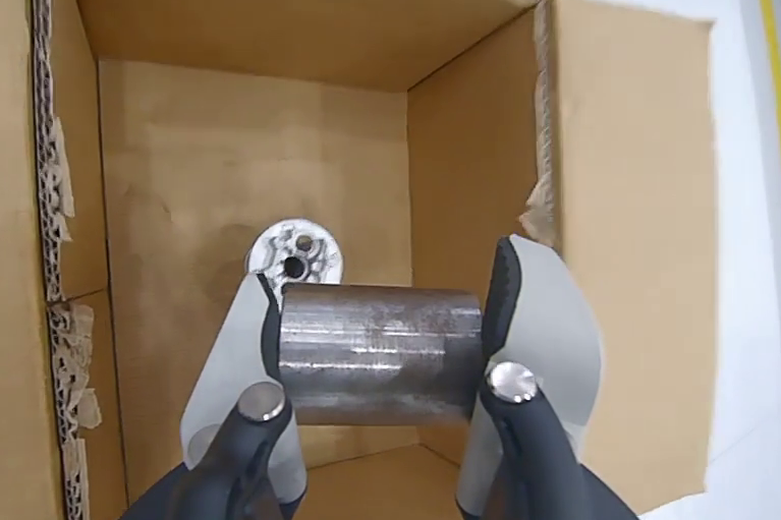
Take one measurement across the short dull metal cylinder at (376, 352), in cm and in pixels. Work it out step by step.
True size ~ 3.2 cm
Edge pixels: (375, 425), (378, 286)
Apparent size = sqrt((378 - 375)**2 + (425 - 286)**2) = 139 px
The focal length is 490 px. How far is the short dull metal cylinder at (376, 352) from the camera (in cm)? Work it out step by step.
Depth = focal length * true size / apparent size = 490 * 3.2 / 139 = 11.3 cm
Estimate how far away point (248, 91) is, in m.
0.338
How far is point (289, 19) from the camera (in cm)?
26.5
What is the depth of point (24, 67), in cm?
16.0
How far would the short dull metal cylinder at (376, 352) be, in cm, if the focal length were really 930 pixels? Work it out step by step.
Depth = focal length * true size / apparent size = 930 * 3.2 / 139 = 21.4 cm
